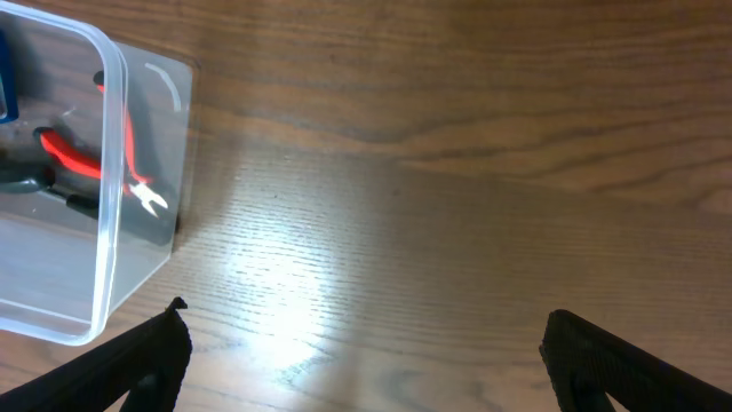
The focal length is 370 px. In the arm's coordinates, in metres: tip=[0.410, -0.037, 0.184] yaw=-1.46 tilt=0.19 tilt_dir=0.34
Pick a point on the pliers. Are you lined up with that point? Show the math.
Pliers: pixel (80, 164)
Spot straight below the gripper: (375, 187)
Offset right in the picture ≈ -0.228 m
Offset up in the picture ≈ 0.017 m
Picture right, in the arm's axes = (cos(yaw), sin(yaw)) = (cos(-1.46), sin(-1.46)) = (0.111, -0.994)
Picture up, in the arm's axes = (-sin(yaw), cos(yaw)) = (0.994, 0.111)
Move = offset right × picture right + offset up × picture up = -0.228 × (0.111, -0.994) + 0.017 × (0.994, 0.111) = (-0.008, 0.229) m
Goal = tip + move = (0.410, -0.037) + (-0.008, 0.229) = (0.402, 0.192) m
Distance to move = √((-0.008)² + 0.229²) = 0.229 m
Lined up (within 0.02 m)? 0.229 ≥ 0.02, so no
